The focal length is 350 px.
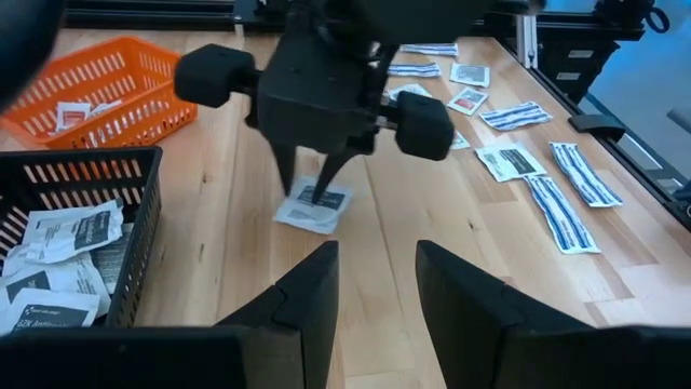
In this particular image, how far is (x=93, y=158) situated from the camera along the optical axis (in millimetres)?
248

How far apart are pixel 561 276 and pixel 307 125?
23.0 centimetres

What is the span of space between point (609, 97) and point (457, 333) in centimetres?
262.6

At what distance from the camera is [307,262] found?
8.8 centimetres

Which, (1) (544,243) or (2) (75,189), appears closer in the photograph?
(2) (75,189)

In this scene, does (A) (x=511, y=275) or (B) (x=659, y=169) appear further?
(B) (x=659, y=169)

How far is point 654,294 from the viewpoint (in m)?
0.261

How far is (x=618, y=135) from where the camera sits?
0.409 m

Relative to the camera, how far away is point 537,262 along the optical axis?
275 mm

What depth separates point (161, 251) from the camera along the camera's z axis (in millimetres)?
257

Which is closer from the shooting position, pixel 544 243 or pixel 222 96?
pixel 222 96

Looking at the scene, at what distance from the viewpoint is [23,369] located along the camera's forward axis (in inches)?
1.41

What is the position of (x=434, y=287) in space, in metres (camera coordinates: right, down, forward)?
(0.022, 0.023, 0.088)

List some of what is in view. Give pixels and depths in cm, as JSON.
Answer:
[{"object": "black basket", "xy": [65, 243], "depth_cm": 23.4}, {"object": "packet", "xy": [308, 215], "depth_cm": 28.7}]

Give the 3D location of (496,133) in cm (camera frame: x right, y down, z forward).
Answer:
(16.8, -7.2, 39.4)

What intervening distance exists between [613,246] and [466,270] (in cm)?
28.8

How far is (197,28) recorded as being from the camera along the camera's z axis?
20.52 inches

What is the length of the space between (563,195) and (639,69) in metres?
2.261
